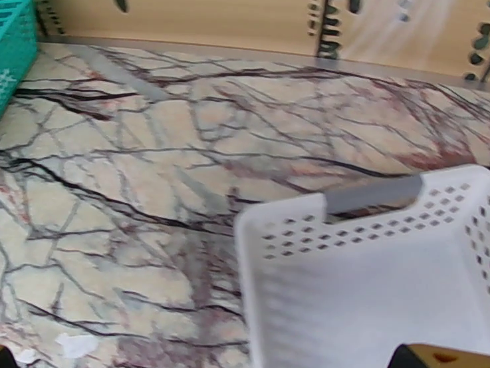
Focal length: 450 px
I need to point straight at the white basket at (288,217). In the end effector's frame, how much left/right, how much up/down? 6 cm to the right; 11 cm down.
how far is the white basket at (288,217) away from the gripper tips Roughly 22 cm.
